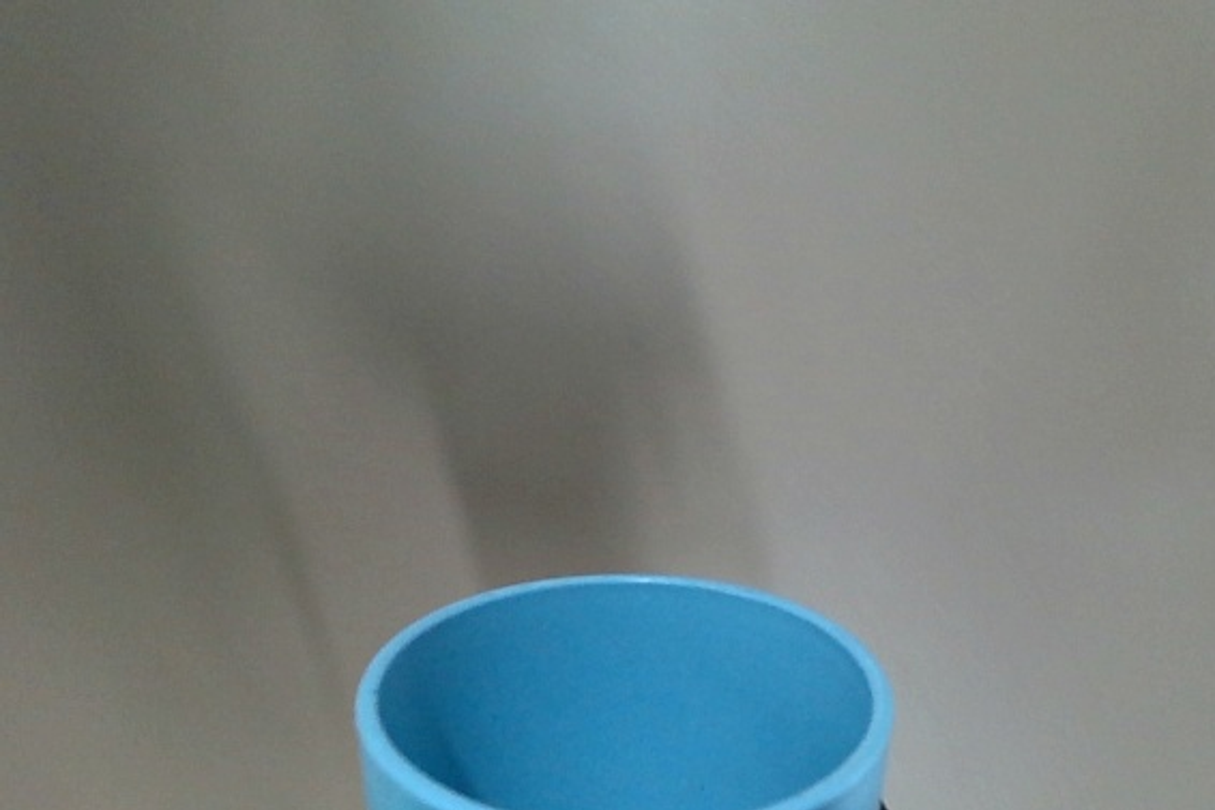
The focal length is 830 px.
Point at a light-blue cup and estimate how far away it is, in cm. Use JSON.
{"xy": [623, 772], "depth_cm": 15.6}
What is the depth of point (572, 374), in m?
0.335
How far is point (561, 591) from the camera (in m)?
0.151
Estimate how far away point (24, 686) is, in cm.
34.5
